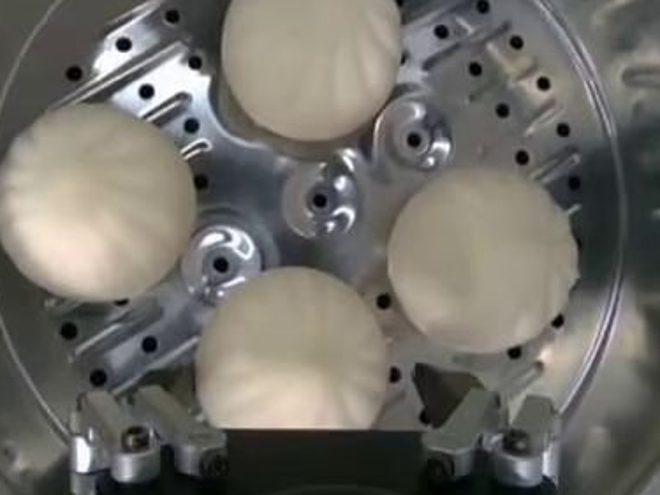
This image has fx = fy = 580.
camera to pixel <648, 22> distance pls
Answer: roughly 225 mm
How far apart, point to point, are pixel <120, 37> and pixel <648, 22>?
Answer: roughly 212 mm
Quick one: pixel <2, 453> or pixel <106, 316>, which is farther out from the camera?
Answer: pixel <106, 316>
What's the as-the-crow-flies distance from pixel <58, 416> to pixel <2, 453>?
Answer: roughly 53 mm
